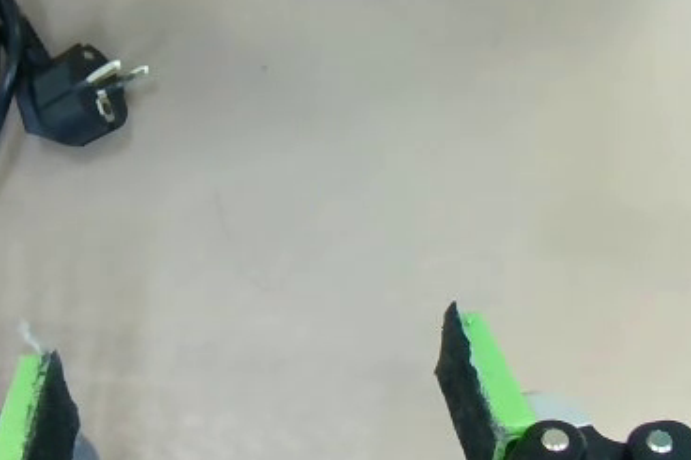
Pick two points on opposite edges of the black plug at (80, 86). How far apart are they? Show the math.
Real size ~ 4.0 cm
Edge pixels: (60, 142), (95, 49)
Size in pixels = sqrt((95 - 60)**2 + (142 - 49)**2) = 99 px
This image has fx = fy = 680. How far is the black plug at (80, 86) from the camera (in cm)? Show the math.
Depth = focal length * real size / size in pixels = 680 * 4.0 / 99 = 27.5 cm
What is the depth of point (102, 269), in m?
0.284
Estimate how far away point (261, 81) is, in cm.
27.9
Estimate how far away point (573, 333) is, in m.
0.276
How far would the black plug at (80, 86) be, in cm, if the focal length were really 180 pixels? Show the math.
Depth = focal length * real size / size in pixels = 180 * 4.0 / 99 = 7.3 cm
